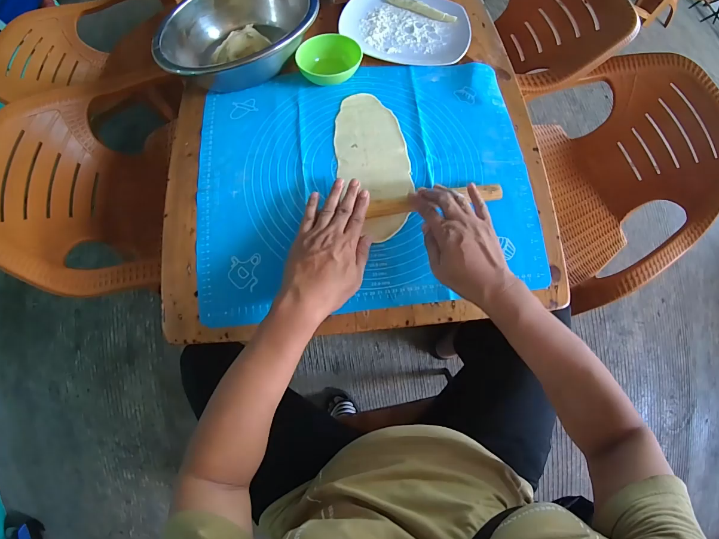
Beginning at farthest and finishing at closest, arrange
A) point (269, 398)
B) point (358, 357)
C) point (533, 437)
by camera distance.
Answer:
point (358, 357) → point (533, 437) → point (269, 398)

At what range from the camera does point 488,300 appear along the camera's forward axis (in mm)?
381

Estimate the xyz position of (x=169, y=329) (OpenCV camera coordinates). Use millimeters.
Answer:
(-266, 79, 460)

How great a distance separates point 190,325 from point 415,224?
33.4 centimetres

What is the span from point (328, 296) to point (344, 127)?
27.1 cm

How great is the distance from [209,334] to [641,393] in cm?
142.3

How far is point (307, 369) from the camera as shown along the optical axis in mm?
1032

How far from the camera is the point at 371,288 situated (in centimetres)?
47.5

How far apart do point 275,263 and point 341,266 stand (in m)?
0.111

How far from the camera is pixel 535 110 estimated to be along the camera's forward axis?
1.215 m

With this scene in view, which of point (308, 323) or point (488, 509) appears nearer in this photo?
point (488, 509)

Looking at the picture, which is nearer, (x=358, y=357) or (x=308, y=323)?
(x=308, y=323)

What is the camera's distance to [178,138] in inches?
20.27

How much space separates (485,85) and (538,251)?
292 mm

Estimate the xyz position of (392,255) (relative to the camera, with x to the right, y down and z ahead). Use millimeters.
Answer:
(43, -18, 481)

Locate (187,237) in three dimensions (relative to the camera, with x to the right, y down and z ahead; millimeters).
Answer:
(-244, -48, 482)

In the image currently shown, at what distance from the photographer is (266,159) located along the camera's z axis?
50.8 cm

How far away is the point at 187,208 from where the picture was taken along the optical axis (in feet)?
1.608

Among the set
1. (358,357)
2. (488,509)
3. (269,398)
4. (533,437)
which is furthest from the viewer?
(358,357)

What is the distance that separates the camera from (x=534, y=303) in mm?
368

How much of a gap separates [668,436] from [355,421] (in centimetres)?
139.8

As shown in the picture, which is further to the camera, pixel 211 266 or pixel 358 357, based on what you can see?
pixel 358 357

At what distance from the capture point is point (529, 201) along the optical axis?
506 millimetres
